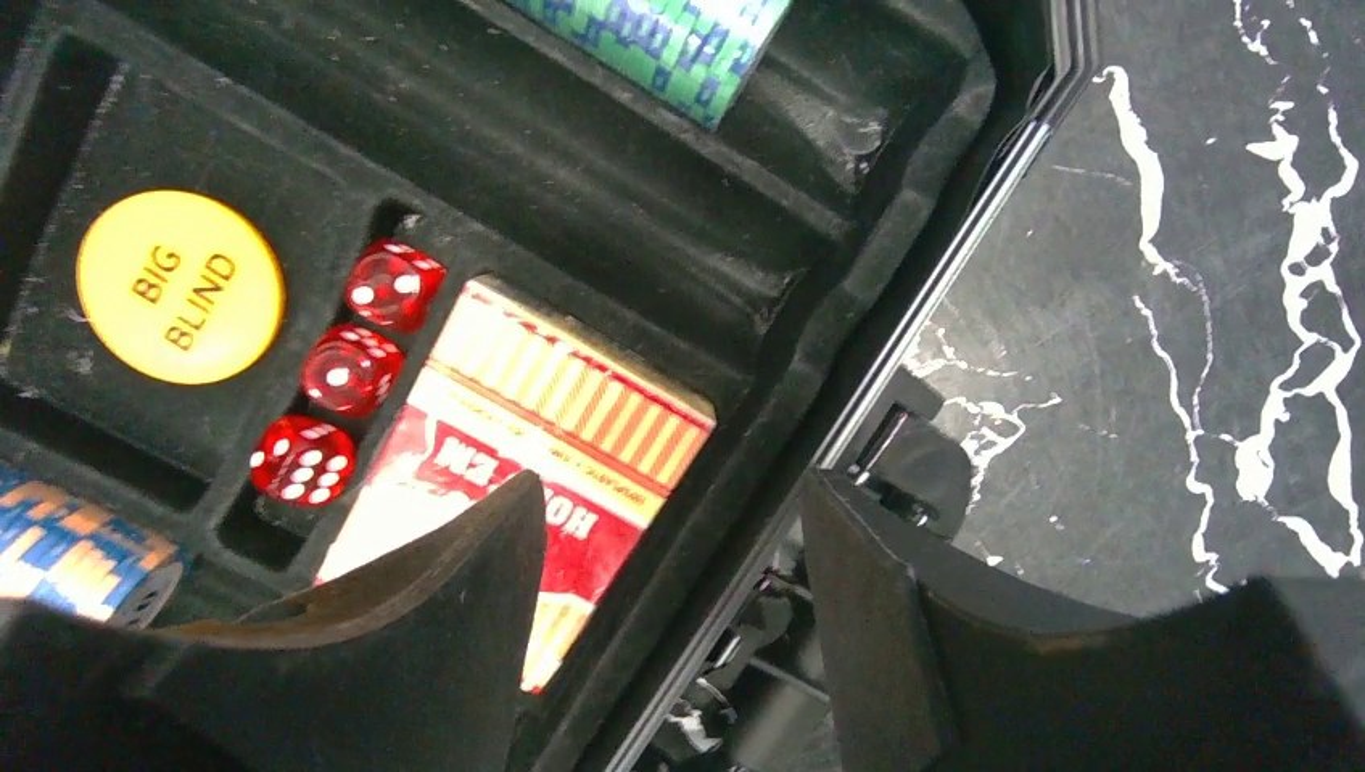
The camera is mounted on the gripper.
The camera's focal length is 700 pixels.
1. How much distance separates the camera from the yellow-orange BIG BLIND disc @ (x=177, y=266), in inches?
6.8 inches
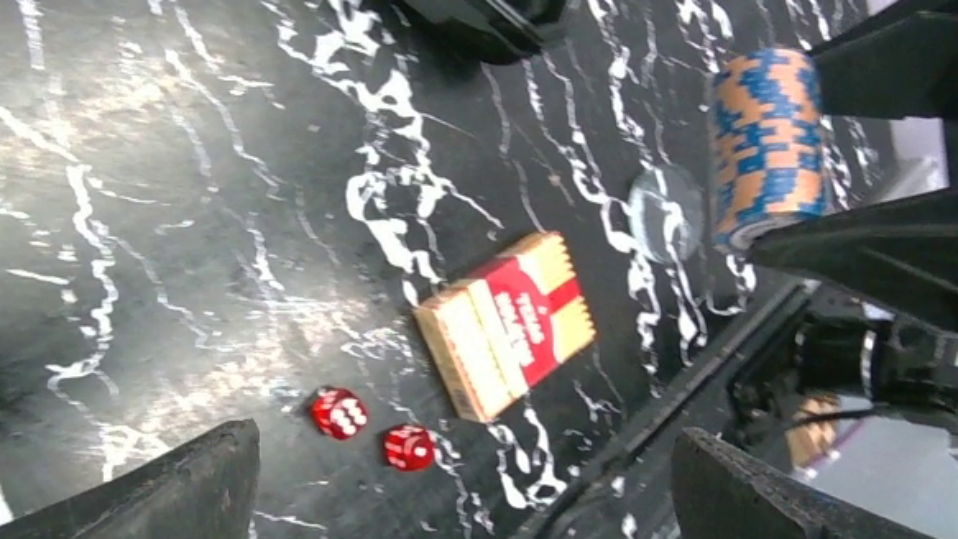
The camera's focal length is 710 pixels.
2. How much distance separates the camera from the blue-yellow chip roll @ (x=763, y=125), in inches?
9.7 inches
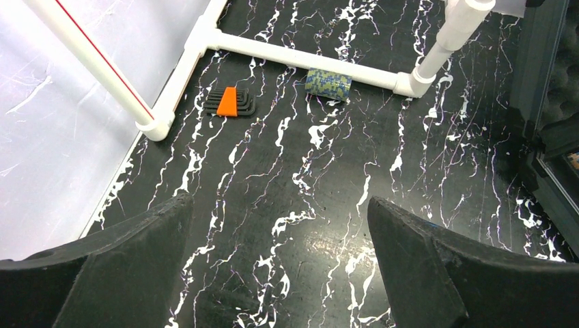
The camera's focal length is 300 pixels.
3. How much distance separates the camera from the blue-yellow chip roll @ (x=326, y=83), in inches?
17.5 inches
